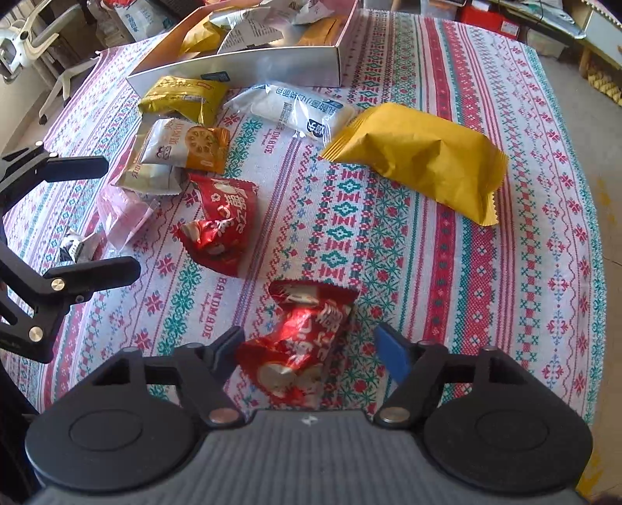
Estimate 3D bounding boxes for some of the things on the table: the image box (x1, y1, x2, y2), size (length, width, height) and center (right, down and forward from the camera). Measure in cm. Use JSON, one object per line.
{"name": "large yellow packet", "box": [321, 103, 508, 226], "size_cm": [11.5, 6.1, 4.6], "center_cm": [7.1, -6.3, 17.1]}
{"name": "red snack packet", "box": [175, 175, 258, 277], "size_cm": [6.7, 4.0, 3.4], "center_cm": [-5.7, -2.1, 18.0]}

